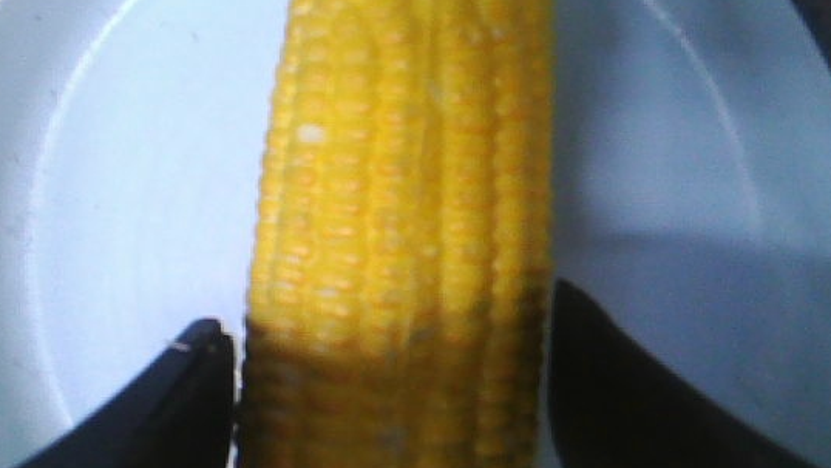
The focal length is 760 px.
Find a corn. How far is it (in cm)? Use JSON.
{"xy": [400, 272], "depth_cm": 9.9}
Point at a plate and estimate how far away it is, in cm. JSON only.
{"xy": [87, 195], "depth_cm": 17.6}
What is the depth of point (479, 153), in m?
0.104
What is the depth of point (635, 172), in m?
0.142
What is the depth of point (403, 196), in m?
0.101
